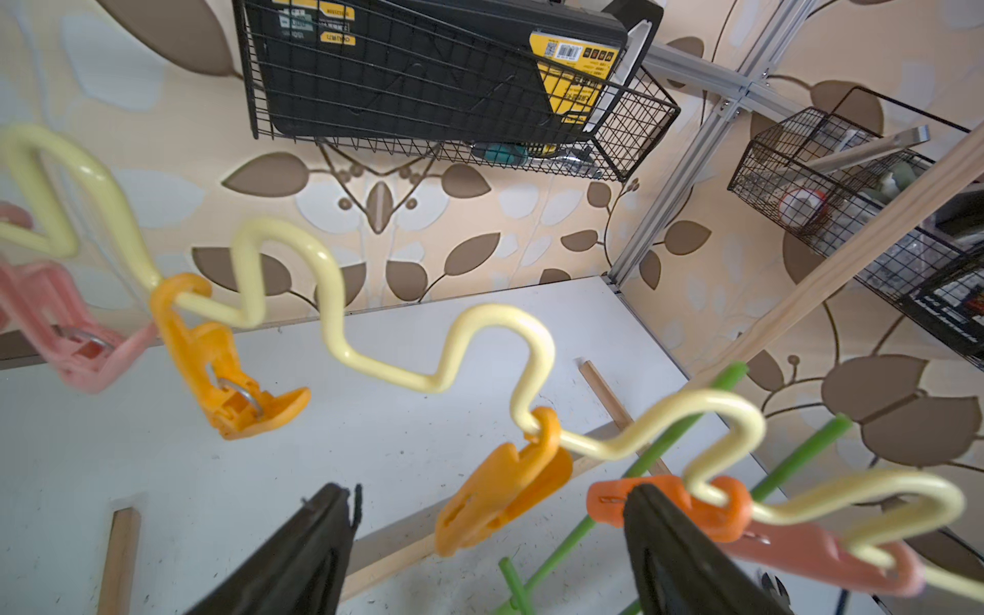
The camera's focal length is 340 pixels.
Determine the vertical component, in the gripper camera image, of the black case near (432, 80)'s offset from the gripper's pointing line. In inches, please. Just the number. Use signs: + is down.
-4.4

How far must I translate sideways so my jaws align with the black case near (432, 80) in inches? Just the number. Positive means right.
-1.5

how far till the fingertips are even with the black case near (432, 80)
In inches, please. Just the number.
8.1

